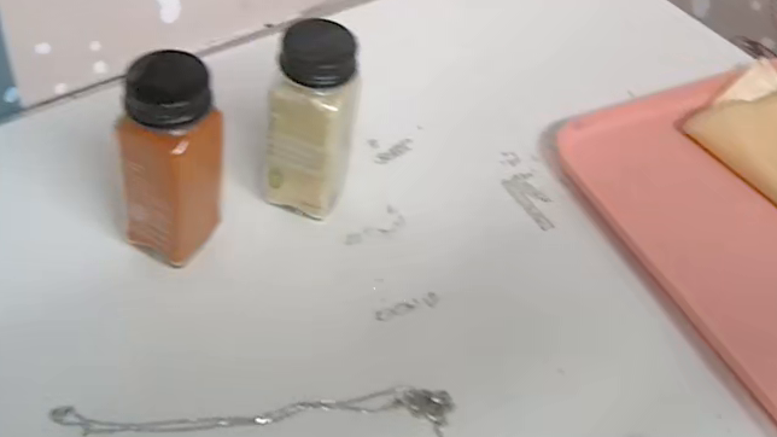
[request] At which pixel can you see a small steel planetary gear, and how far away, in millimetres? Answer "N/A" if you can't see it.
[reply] N/A
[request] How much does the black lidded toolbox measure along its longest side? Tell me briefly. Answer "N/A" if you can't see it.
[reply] N/A
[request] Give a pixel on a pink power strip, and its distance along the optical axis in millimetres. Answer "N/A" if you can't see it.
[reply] N/A
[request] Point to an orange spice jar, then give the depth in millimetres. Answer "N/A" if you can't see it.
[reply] (x=174, y=167), 398 mm
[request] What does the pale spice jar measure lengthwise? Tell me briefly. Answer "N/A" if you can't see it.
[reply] End to end, the pale spice jar spans about 111 mm.
